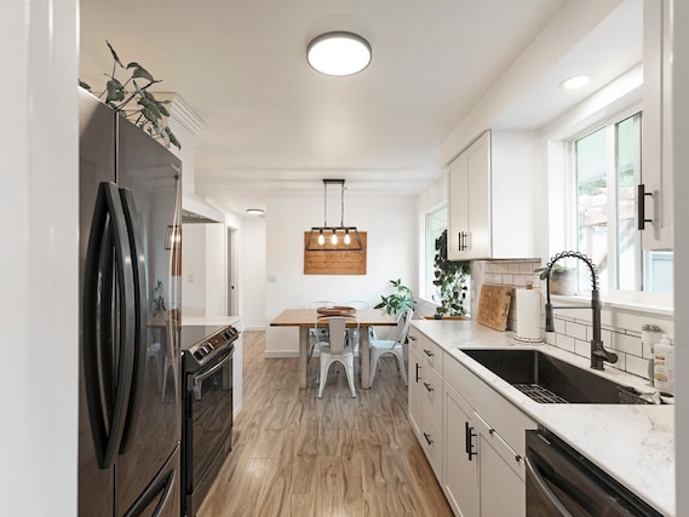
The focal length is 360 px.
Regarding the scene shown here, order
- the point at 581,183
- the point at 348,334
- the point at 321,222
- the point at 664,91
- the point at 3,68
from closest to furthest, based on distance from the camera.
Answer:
1. the point at 3,68
2. the point at 664,91
3. the point at 581,183
4. the point at 348,334
5. the point at 321,222

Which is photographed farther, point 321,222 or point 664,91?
point 321,222

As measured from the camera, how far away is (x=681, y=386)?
359mm

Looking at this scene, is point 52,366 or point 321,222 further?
point 321,222

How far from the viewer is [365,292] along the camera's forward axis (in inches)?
221

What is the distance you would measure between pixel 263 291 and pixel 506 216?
6.28 m

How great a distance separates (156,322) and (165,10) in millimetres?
1318

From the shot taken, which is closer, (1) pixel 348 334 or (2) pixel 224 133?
(2) pixel 224 133

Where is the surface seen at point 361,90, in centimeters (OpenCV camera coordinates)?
(10, -105, 224)

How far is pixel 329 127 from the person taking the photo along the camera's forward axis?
112 inches

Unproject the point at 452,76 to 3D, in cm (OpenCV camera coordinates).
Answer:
(63, -106, 210)

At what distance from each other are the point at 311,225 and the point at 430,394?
367 cm

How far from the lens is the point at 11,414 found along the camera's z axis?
377mm

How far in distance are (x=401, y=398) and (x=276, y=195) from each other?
342cm

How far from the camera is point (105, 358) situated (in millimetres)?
856

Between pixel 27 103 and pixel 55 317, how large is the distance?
0.82ft

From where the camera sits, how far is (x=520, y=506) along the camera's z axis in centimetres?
124

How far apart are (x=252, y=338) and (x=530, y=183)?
19.2ft

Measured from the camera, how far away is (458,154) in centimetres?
293

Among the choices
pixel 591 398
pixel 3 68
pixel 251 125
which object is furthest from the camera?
pixel 251 125

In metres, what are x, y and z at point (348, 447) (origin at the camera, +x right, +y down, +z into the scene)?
(0.03, 1.44, 2.74)

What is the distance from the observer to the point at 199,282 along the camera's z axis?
377cm

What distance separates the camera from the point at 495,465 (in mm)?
1429
